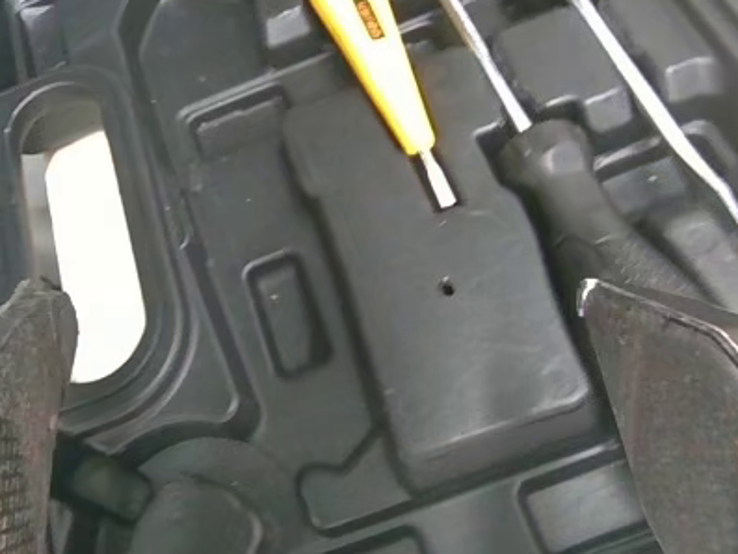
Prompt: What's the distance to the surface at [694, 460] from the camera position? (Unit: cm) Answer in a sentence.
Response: The surface at [694, 460] has a depth from the camera of 8.3 centimetres.

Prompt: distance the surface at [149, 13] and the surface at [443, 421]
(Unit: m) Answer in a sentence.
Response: The 3D distance between the surface at [149, 13] and the surface at [443, 421] comes to 0.147 metres.

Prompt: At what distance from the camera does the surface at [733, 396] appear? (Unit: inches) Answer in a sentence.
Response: In camera coordinates, the surface at [733, 396] has a depth of 3.0 inches.

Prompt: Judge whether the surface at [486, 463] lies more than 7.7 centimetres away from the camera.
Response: Yes.

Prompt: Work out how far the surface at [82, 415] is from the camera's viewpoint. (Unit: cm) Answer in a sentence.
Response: The distance between the lens and the surface at [82, 415] is 15.2 centimetres.

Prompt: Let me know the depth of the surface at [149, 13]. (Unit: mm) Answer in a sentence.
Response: Looking through the camera, the surface at [149, 13] is about 208 millimetres away.

